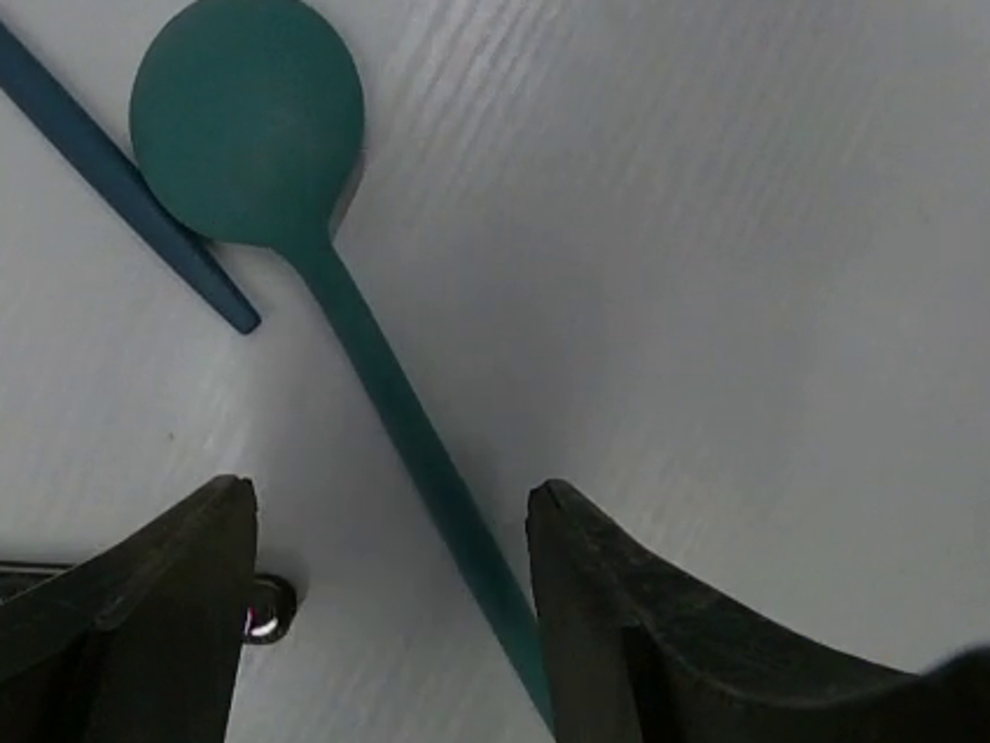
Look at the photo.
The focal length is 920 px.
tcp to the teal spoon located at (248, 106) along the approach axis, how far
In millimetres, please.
About 53 millimetres

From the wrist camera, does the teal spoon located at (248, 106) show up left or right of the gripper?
Left

